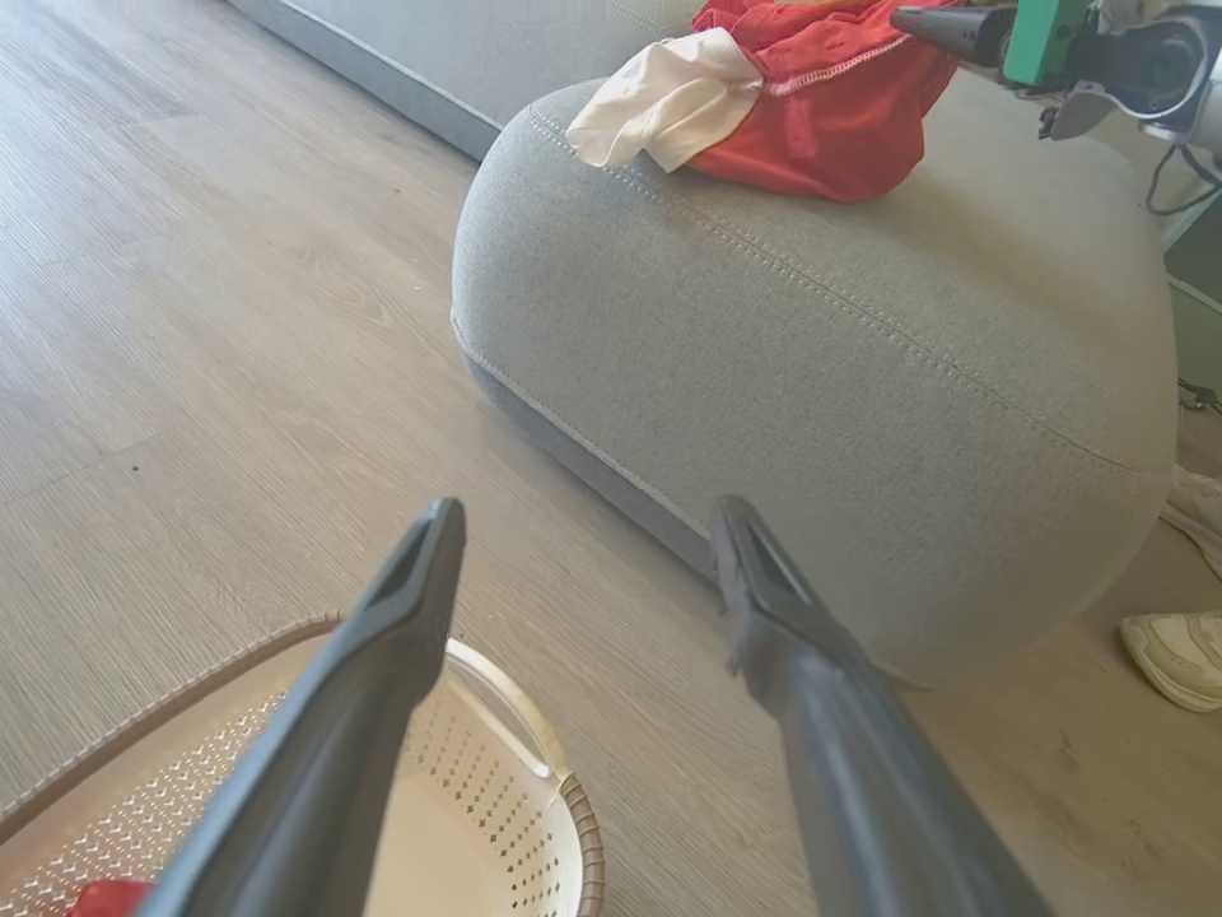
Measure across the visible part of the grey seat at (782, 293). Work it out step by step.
Real size ≈ 53.1 cm
Edge pixels: (496, 140), (1164, 498)
Size in the image = √((1164 - 496)² + (498 - 140)²) = 758 px
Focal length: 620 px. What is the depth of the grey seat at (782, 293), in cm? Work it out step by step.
Distance = focal length × real size / size in the image = 620 × 53.1 / 758 = 43.4 cm
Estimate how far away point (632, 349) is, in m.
0.485
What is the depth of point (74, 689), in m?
0.433
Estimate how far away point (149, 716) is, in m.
0.299
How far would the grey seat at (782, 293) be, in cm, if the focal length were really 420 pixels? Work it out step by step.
Distance = focal length × real size / size in the image = 420 × 53.1 / 758 = 29.4 cm
